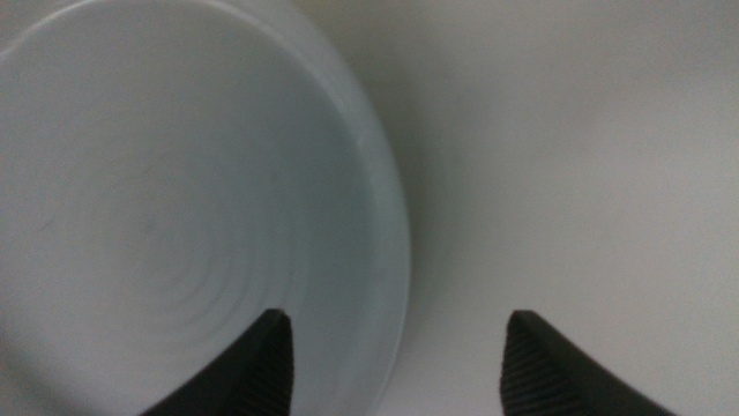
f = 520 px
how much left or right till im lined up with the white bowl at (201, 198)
Roughly 6.4 cm left for the white bowl at (201, 198).
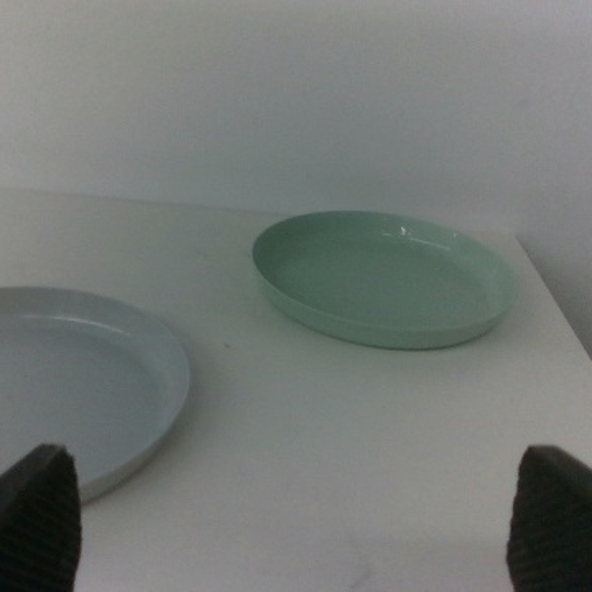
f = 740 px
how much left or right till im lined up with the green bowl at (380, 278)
Roughly 8.3 cm right for the green bowl at (380, 278).
